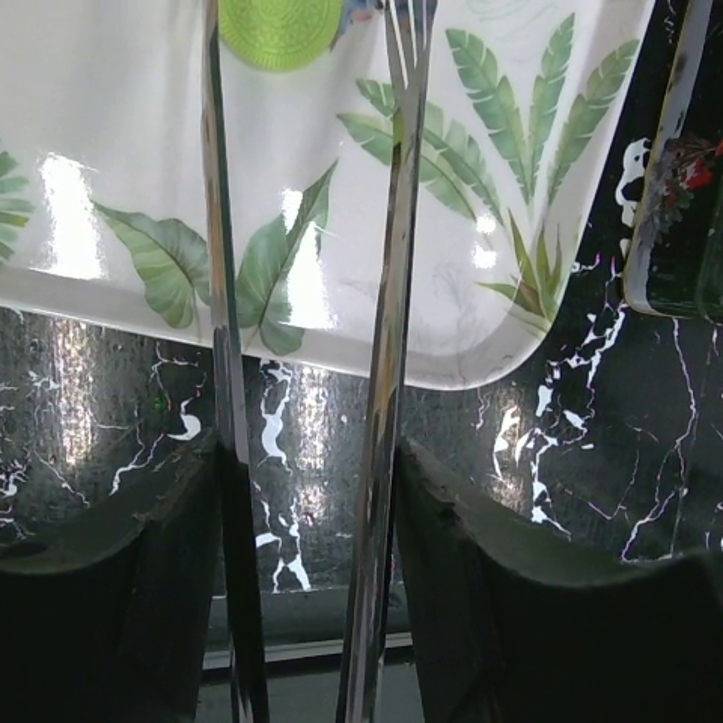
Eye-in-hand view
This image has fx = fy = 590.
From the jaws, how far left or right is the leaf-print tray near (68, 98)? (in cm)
8.4 centimeters left
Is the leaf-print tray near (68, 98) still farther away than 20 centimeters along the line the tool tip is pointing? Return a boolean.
false
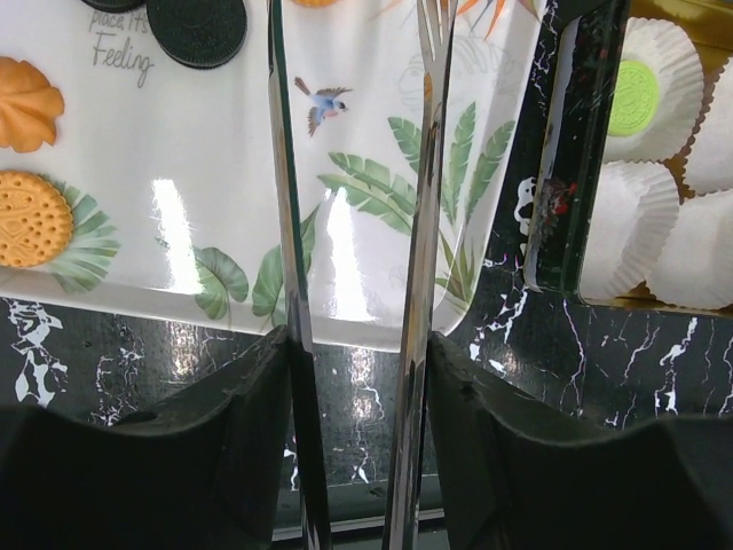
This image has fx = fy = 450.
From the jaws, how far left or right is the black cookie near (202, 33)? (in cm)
8.0 centimeters left
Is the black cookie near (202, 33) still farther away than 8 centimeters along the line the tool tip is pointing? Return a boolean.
true
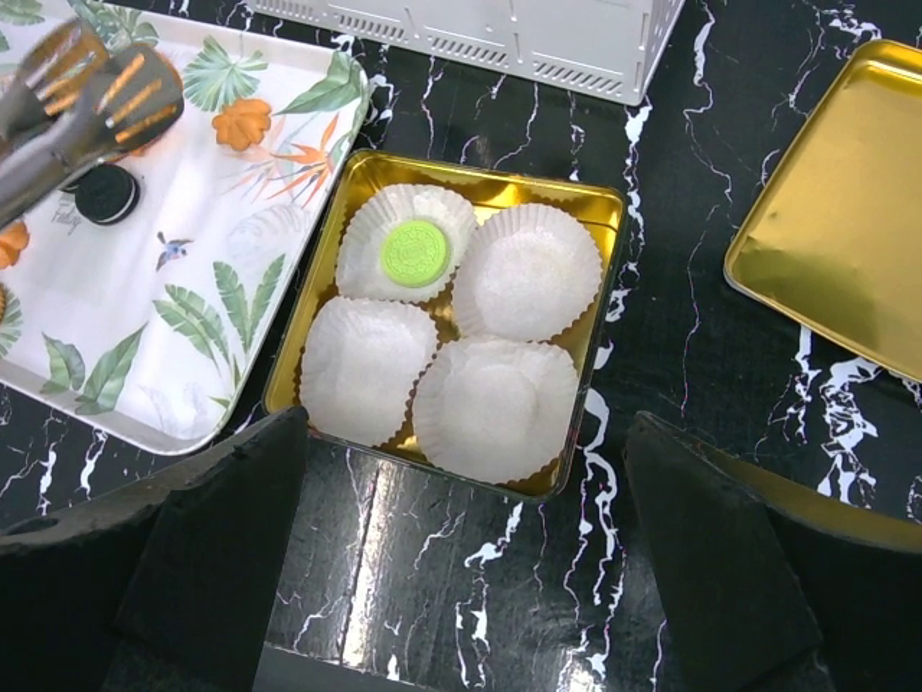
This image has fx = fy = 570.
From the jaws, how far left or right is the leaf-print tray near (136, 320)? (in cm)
23.3 centimeters left
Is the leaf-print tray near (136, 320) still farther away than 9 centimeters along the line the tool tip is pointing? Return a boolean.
true
